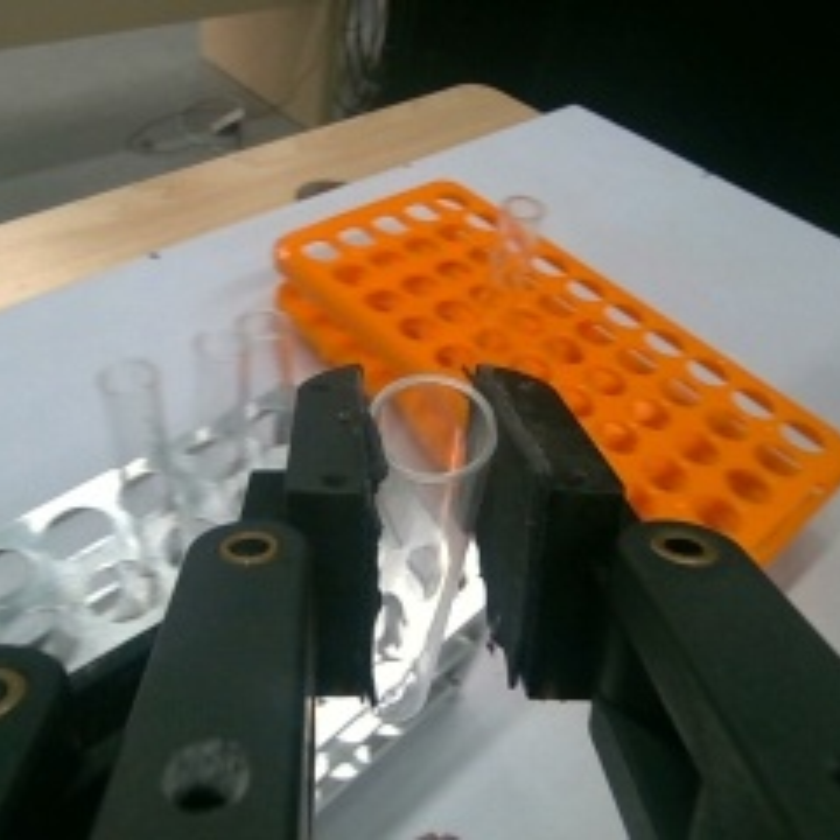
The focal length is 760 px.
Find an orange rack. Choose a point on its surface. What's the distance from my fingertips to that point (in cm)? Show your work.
Where the fingertips would meet: pixel (410, 433), depth: about 11.2 cm
Orange rack: pixel (733, 463), depth: about 28.9 cm
Ahead = object depth - fingertip depth = 28.9 - 11.2 = 17.7 cm
Right of the fingertips: about 13.9 cm
Down from the fingertips: about 1.5 cm
Distance = sqrt(ahead^2 + right^2 + down^2) = sqrt(17.7^2 + 13.9^2 + 1.5^2) = 22.6 cm
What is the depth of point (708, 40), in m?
1.08
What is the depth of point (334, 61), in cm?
177.1
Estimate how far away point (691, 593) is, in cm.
6.6
